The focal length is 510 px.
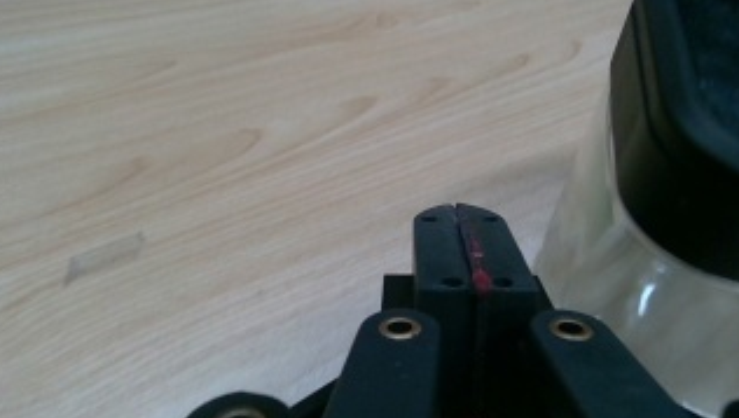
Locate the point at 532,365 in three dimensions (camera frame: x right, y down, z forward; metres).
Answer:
(0.023, 0.022, 0.070)

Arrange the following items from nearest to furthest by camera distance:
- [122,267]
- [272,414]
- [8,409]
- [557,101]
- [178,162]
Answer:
1. [272,414]
2. [8,409]
3. [122,267]
4. [178,162]
5. [557,101]

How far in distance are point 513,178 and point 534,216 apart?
19 millimetres

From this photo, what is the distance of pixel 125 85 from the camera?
220 millimetres

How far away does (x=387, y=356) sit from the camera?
6.6cm

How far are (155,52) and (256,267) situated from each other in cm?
13.4

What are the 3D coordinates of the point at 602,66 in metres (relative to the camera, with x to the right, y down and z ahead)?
(0.112, -0.069, 0.238)

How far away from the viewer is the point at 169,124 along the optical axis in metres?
0.203

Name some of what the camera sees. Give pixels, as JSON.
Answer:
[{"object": "jar", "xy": [667, 290]}]

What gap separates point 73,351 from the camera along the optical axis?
13.8 centimetres

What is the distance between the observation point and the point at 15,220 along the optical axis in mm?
169

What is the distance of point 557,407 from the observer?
6.1cm

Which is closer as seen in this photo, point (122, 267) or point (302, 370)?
point (302, 370)

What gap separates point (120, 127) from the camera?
0.201 meters

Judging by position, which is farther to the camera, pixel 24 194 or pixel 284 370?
pixel 24 194

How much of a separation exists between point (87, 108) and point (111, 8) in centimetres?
8.4

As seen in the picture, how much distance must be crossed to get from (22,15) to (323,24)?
0.474ft

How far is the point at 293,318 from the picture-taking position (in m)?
0.145
